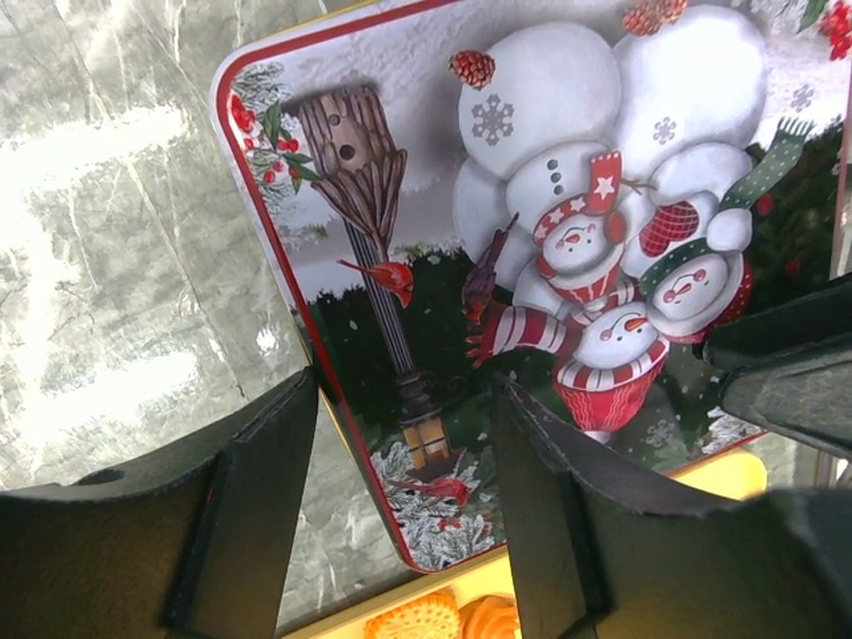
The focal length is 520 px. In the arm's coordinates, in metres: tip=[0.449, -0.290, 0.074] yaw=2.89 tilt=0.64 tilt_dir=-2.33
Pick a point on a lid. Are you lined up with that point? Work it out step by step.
Lid: at (559, 200)
Where the gripper would land if lowered straight down: (403, 384)
Offset right in the picture ≈ 0.040 m
Offset up in the picture ≈ 0.052 m
Picture right, in the arm's axes = (cos(yaw), sin(yaw)) = (cos(2.89), sin(2.89)) = (-0.969, 0.249)
Picture up, in the arm's axes = (-sin(yaw), cos(yaw)) = (-0.249, -0.969)
Move = offset right × picture right + offset up × picture up = 0.040 × (-0.969, 0.249) + 0.052 × (-0.249, -0.969) = (-0.052, -0.040) m
New position = tip + move = (0.449, -0.290) + (-0.052, -0.040) = (0.397, -0.330) m
Distance to move = √((-0.052)² + (-0.040)²) = 0.066 m
Lined up (within 0.02 m)? 0.066 ≥ 0.02, so no
